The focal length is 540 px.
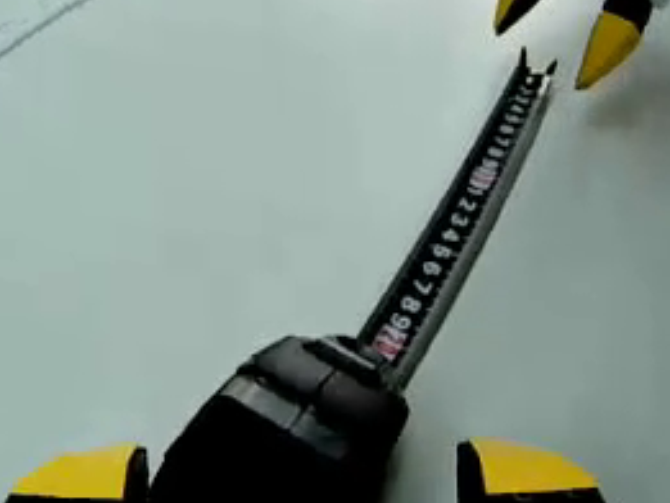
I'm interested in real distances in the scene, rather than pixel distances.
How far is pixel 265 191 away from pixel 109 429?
0.441 feet

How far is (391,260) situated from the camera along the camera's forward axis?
0.798ft

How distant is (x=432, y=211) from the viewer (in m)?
0.26

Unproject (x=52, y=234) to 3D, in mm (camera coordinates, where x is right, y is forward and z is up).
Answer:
(-139, 246, 5)

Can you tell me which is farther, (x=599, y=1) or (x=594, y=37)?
(x=599, y=1)

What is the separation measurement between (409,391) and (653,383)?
110mm

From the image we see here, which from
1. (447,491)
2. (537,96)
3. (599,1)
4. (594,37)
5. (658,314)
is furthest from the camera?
(599,1)

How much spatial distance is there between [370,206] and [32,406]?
17.9 centimetres

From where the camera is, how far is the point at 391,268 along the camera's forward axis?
0.24m

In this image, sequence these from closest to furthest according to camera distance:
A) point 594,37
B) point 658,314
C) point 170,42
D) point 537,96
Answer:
point 658,314
point 594,37
point 537,96
point 170,42

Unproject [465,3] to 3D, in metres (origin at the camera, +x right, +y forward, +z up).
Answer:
(0.101, 0.377, 0.186)

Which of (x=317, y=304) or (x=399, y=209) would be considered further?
(x=399, y=209)

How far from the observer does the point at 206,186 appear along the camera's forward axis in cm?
26.7

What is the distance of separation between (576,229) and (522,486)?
0.629 ft

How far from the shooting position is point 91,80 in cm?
31.5

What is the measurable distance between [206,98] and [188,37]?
0.235 ft

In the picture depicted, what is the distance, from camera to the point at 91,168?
272 mm

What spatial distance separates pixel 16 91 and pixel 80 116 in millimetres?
68

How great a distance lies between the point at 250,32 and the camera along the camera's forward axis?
347mm

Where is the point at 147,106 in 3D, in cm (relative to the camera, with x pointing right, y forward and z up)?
(-11.1, 30.1, 8.3)

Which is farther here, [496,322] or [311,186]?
[311,186]

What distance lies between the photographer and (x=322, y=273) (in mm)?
239

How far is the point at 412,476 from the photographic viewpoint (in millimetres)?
189
